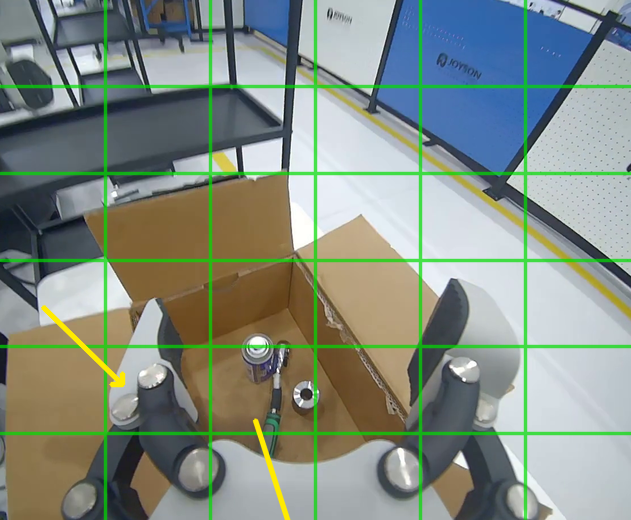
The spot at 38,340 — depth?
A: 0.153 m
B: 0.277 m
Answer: B
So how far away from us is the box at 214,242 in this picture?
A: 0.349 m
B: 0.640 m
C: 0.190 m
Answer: A
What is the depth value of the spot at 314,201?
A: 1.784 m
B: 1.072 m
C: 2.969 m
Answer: A
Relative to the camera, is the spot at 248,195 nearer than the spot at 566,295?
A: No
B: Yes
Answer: B
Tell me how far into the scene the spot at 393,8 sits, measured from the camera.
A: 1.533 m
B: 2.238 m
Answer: B
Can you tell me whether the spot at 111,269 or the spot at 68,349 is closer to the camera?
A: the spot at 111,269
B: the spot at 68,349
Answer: B
